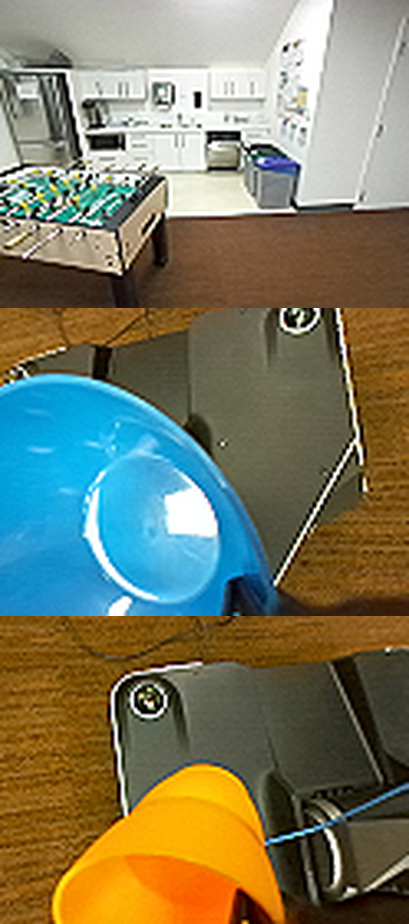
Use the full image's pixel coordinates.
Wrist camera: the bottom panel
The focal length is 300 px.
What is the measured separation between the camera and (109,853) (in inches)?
3.61

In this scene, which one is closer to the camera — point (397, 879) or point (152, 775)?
point (397, 879)

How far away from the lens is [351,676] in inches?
20.50

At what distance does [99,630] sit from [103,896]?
2.311ft

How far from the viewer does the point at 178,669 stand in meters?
0.462

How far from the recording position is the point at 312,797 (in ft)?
1.337

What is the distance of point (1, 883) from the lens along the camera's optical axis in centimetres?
63.5

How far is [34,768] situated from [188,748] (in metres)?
0.379

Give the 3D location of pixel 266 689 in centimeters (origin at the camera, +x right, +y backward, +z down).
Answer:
(11.0, -52.2, -14.2)

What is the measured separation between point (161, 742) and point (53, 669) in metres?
0.399

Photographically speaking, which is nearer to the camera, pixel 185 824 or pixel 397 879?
pixel 185 824

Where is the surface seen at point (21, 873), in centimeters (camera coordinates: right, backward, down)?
(-39.4, -64.3, 22.2)

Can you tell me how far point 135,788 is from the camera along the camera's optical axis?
1.355 feet

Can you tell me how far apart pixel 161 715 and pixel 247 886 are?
0.377m

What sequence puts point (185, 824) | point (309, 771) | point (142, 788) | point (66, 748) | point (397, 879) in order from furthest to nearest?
point (66, 748)
point (309, 771)
point (142, 788)
point (397, 879)
point (185, 824)

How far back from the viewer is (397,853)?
11.13 inches

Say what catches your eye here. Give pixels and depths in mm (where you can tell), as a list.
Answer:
- brown wood-grain floor (17, 764): 627 mm
- thin blue cable (387, 794)

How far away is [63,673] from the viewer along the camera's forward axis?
0.658 meters
